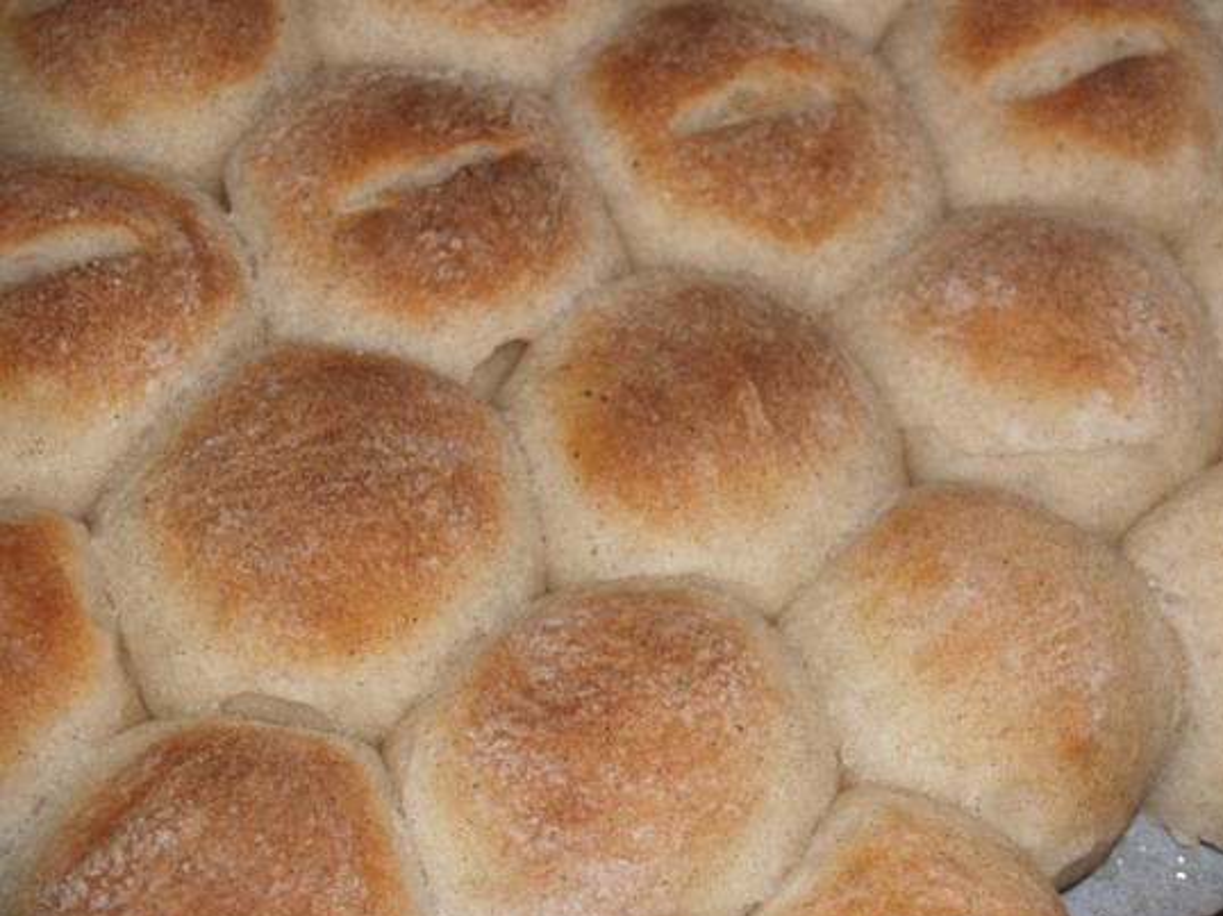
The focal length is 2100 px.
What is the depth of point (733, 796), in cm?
32.8
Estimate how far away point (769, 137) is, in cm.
38.4
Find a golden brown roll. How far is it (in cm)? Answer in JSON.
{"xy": [319, 537], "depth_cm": 33.3}
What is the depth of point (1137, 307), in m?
0.378
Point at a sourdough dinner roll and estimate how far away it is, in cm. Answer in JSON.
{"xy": [614, 792], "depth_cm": 32.3}
